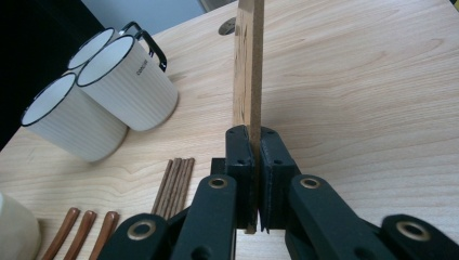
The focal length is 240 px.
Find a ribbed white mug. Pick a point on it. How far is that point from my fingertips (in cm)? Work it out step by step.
Where the fingertips would meet: at (247, 143), depth ≈ 11.2 cm
Ribbed white mug: at (64, 116), depth ≈ 26.7 cm
Ahead = object depth − fingertip depth = 26.7 − 11.2 = 15.5 cm
Right of the fingertips ≈ -19.7 cm
Down from the fingertips ≈ -2.2 cm
Total distance = √(ahead² + right² + down²) = √(15.5² + (-19.7)² + (-2.2)²) = 25.2 cm
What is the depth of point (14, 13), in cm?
124.6
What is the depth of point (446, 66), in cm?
19.1
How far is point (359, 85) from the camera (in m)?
0.22
